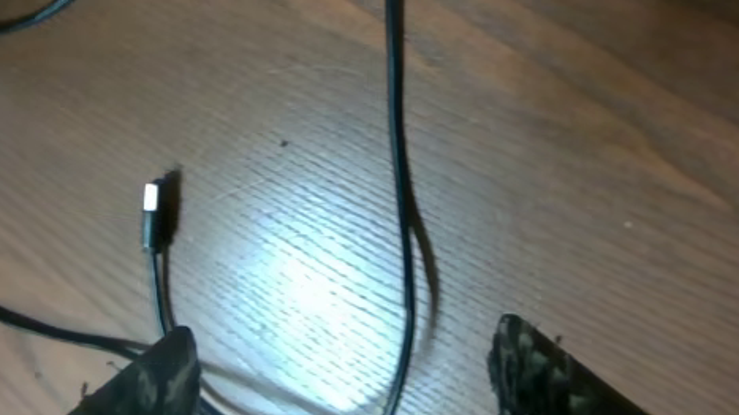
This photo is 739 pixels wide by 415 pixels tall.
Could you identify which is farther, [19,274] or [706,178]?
[19,274]

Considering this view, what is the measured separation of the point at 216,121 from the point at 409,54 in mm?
88

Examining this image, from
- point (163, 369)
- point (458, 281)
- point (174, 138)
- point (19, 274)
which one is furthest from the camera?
point (19, 274)

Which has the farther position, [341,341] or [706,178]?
[341,341]

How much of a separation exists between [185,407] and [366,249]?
0.427ft

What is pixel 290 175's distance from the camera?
0.215 metres

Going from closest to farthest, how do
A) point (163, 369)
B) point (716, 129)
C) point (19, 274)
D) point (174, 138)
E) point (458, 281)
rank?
point (163, 369), point (716, 129), point (458, 281), point (174, 138), point (19, 274)

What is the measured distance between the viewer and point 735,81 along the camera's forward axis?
0.168 metres

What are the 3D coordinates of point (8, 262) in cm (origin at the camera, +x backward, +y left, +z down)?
(-27.0, 20.0, 3.0)

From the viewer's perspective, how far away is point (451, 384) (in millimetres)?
214

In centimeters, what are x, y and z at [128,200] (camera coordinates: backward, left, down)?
(-24.0, 11.6, -0.3)

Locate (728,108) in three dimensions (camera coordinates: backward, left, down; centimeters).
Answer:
(-17.0, -11.5, -3.2)

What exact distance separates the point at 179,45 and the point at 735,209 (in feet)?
0.718

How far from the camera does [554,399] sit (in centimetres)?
7.2

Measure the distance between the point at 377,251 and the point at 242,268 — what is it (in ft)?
0.210

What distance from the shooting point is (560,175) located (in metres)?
0.187

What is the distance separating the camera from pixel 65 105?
23.9 centimetres

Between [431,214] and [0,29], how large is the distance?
232 mm

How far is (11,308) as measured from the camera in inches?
10.88

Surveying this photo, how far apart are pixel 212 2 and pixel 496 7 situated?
11.5cm

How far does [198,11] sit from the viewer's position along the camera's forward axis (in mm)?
211

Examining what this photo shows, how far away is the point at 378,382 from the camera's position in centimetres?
22.3
